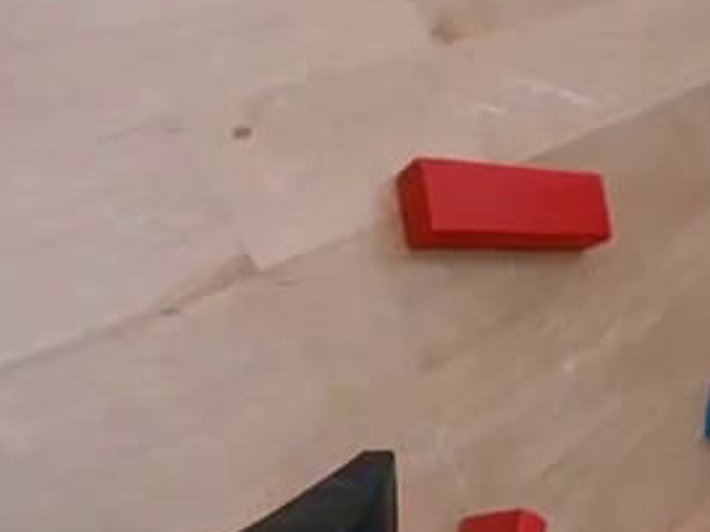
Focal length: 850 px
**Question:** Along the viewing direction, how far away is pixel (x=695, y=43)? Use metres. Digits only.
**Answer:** 0.380

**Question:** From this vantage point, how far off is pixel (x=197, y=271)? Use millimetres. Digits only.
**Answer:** 236

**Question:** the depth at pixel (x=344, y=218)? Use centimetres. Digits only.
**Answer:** 26.2

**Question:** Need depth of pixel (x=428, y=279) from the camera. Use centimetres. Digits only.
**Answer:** 26.8

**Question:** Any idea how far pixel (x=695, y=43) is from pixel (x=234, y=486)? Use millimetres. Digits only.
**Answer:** 292

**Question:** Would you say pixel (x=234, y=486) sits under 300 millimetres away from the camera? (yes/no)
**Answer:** yes

